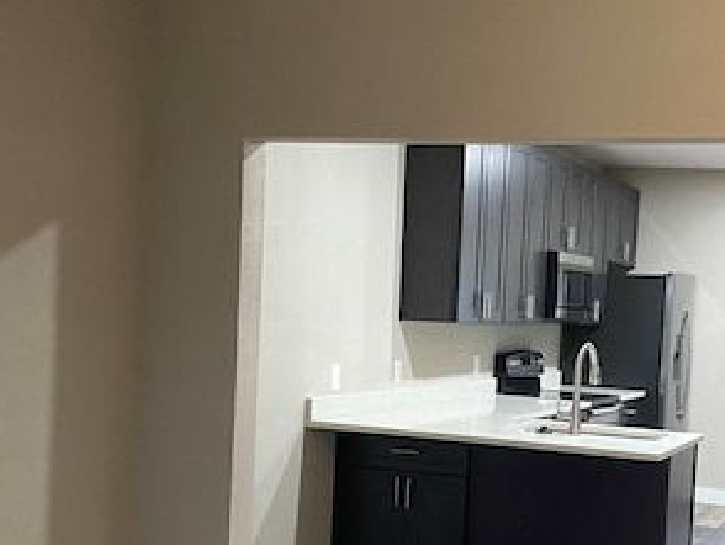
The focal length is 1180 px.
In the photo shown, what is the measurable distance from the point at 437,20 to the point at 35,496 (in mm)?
1860

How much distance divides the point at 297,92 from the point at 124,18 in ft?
1.98

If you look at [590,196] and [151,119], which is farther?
[590,196]

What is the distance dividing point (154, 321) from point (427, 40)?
50.8 inches

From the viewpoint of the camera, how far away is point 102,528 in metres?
3.87

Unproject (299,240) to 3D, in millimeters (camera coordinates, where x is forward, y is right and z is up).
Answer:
(4885, -249, 125)

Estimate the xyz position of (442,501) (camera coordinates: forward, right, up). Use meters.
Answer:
(4.96, 0.34, -0.97)

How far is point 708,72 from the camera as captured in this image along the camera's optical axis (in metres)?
3.24

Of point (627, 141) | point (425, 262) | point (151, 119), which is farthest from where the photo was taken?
point (425, 262)

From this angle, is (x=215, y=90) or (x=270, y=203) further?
(x=270, y=203)

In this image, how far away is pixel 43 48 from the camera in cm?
363

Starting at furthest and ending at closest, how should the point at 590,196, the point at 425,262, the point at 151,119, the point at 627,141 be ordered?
1. the point at 590,196
2. the point at 425,262
3. the point at 151,119
4. the point at 627,141

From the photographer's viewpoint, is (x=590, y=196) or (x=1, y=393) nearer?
(x=1, y=393)

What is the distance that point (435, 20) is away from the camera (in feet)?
11.8

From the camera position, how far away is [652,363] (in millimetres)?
7815

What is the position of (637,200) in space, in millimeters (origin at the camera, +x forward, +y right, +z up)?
(8456, 1977, 516)

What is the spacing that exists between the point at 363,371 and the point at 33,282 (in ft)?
6.93

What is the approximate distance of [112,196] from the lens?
390 centimetres

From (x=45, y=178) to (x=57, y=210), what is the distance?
4.1 inches

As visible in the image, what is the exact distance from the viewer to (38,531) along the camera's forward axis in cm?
362

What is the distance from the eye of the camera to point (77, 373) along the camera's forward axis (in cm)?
376

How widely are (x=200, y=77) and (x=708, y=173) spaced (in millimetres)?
5307

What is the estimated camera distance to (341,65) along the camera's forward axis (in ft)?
12.3
